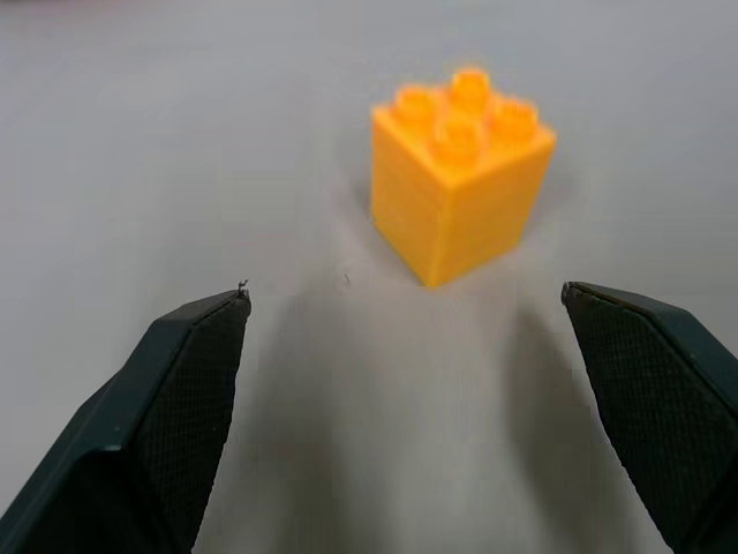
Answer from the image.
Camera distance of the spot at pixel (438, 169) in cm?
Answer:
9.5 centimeters
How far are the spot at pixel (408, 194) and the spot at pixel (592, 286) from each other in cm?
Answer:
4.4 centimeters
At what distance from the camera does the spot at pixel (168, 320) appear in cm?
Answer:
7.3 centimeters
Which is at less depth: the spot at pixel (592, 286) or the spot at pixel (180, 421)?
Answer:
the spot at pixel (180, 421)
